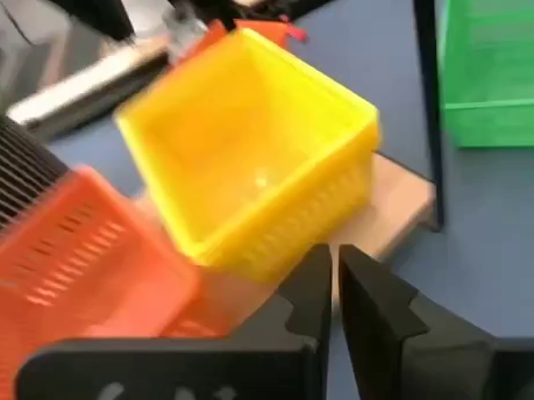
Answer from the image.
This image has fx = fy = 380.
| estimated width of the yellow basket located at 251,136 | 11.2 cm. |
| depth at the orange basket located at 80,276 | 27.2 cm. |
